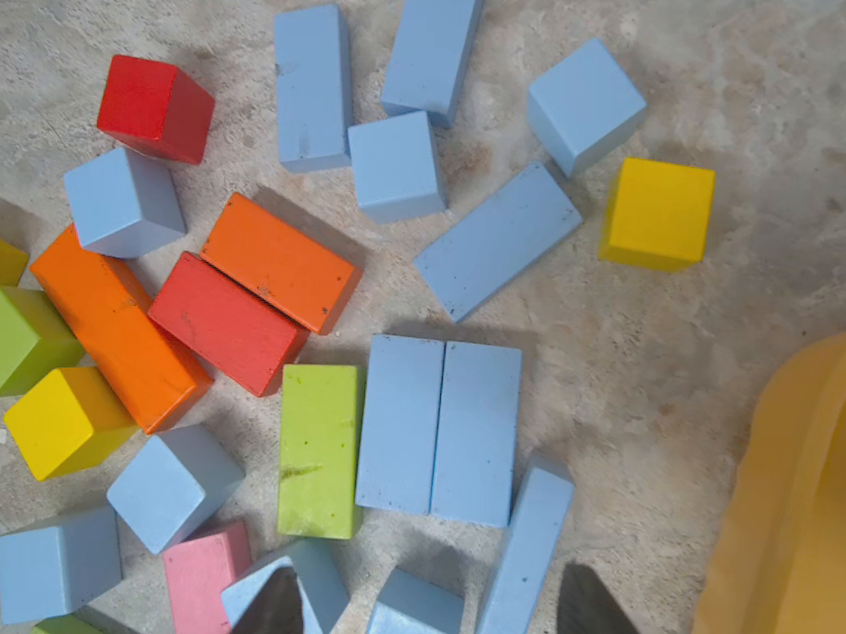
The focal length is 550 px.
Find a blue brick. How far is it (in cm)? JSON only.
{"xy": [429, 61], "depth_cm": 22.3}
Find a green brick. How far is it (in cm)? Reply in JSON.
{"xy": [319, 415], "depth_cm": 21.4}
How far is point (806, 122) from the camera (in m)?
0.211
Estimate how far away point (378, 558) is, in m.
0.219
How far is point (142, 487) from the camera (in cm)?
20.6
